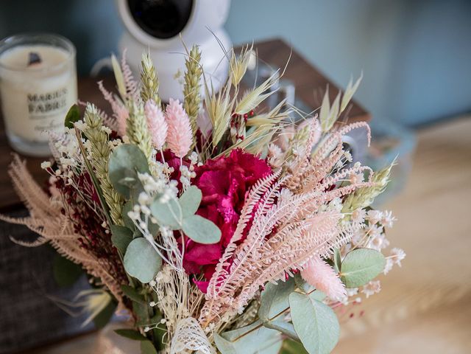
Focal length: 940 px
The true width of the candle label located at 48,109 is 1.8 inches.
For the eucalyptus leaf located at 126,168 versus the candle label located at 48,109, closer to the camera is the eucalyptus leaf.
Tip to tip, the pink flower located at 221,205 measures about 3.3 inches.
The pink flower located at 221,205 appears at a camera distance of 22.3 inches.
